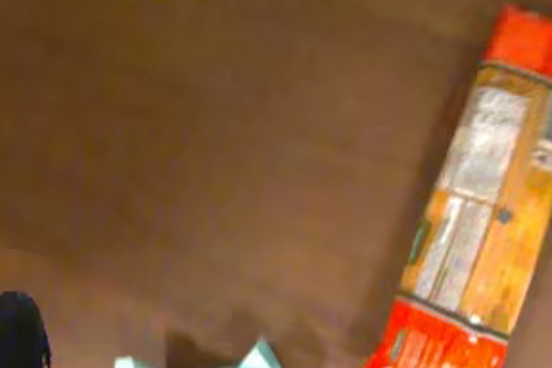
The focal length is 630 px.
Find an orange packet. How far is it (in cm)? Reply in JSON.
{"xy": [441, 351], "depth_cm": 41.0}
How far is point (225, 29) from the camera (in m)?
0.511
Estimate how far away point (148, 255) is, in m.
0.469
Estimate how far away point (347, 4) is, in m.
0.511
